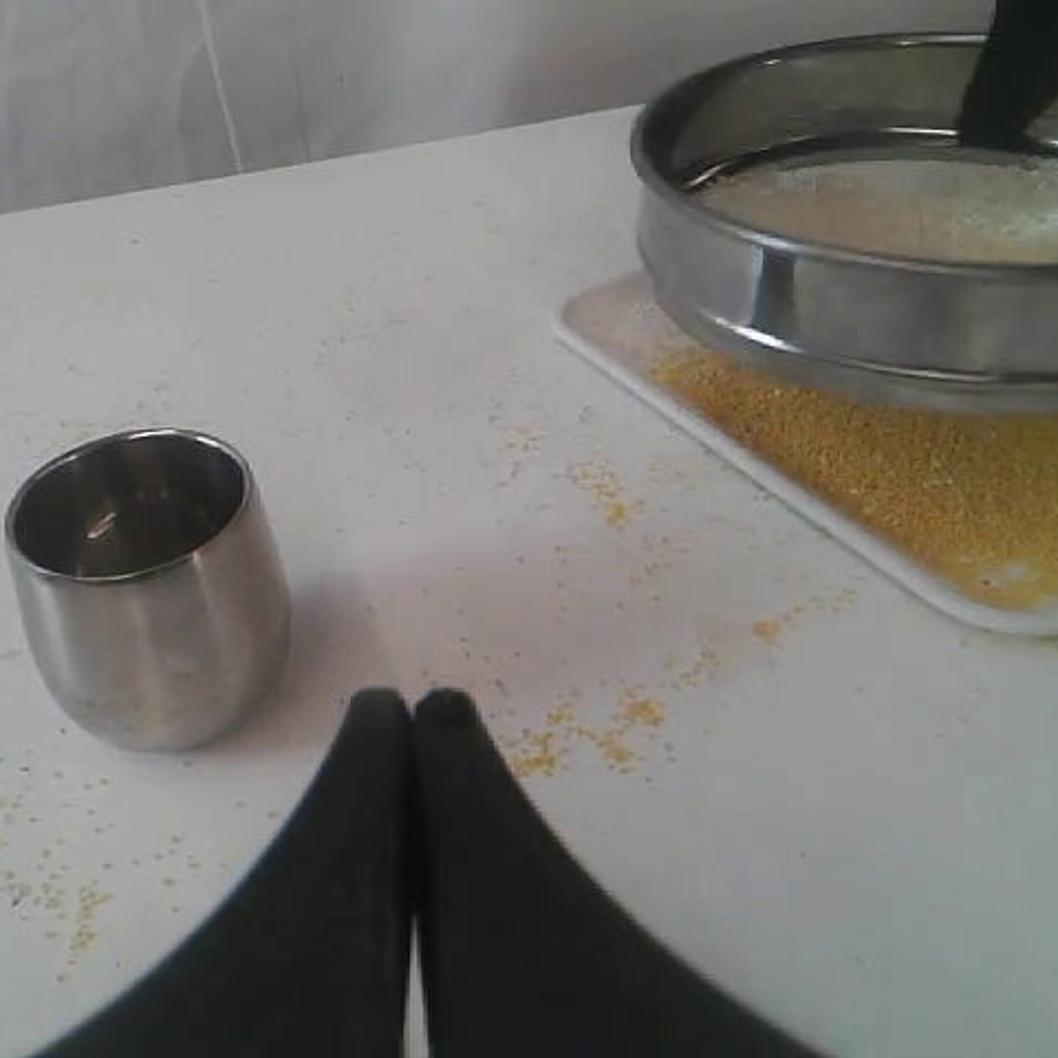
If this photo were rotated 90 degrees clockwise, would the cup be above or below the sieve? above
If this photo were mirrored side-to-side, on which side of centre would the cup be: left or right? right
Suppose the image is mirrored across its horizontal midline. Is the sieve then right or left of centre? right
